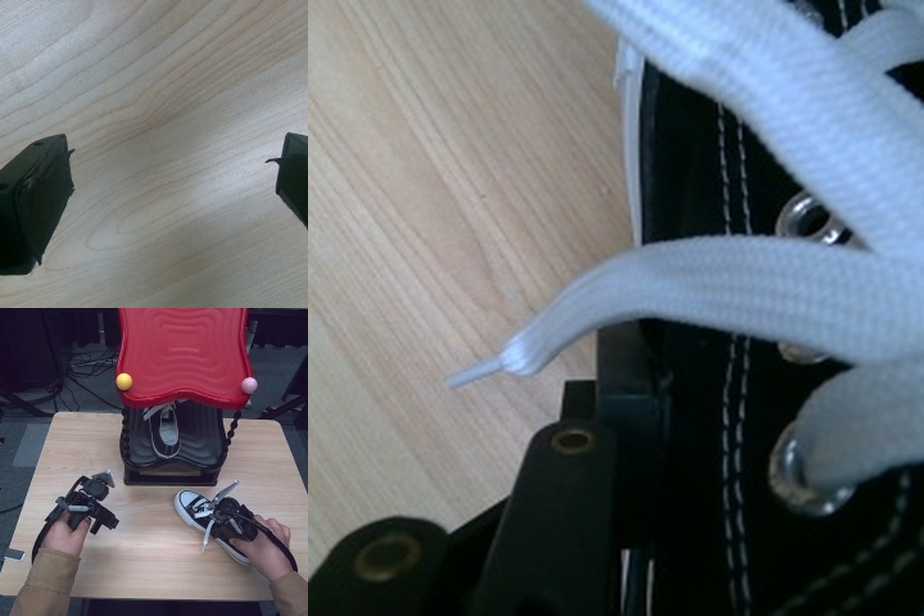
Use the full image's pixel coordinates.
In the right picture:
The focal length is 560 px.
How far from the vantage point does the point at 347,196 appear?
0.14m

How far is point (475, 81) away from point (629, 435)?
0.10m

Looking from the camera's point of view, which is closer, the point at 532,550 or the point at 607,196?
the point at 532,550

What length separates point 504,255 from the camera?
0.14 metres

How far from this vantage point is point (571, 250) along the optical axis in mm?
137

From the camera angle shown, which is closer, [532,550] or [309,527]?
[532,550]

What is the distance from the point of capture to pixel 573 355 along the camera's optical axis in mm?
129

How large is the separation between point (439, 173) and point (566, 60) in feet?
0.14

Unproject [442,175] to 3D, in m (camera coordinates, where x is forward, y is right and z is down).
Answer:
(0.139, -0.043, -0.033)

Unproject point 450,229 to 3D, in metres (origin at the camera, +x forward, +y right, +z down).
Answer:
(0.138, -0.041, -0.019)

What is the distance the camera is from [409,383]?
0.452 feet

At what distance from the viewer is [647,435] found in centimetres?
7.9

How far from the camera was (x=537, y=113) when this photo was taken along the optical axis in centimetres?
13.8

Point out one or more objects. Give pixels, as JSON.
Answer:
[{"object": "loose lace", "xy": [794, 289]}]

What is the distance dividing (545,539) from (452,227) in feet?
0.32

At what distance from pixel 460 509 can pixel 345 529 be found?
0.03 metres

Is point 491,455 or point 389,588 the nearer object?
point 389,588

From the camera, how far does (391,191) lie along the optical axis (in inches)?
5.49
